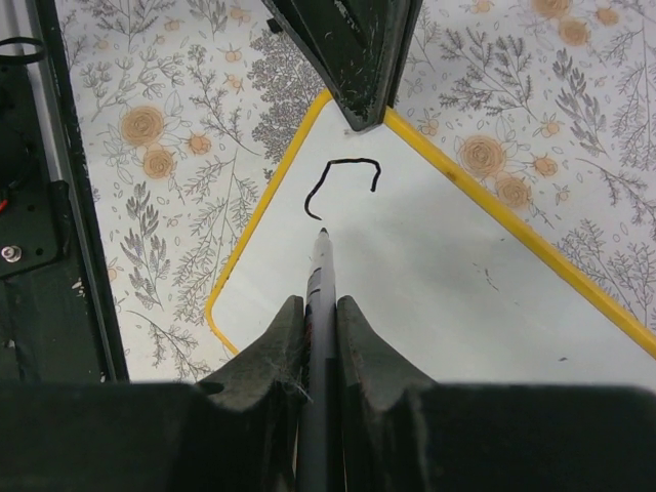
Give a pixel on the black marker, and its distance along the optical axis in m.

(321,282), 0.15 m

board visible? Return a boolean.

true

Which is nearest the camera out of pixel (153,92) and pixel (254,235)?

The nearer to the camera, of pixel (153,92) and pixel (254,235), is pixel (254,235).

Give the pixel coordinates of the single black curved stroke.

(329,165)

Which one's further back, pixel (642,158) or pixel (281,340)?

Measured from the camera, the farther of pixel (642,158) and pixel (281,340) is pixel (642,158).

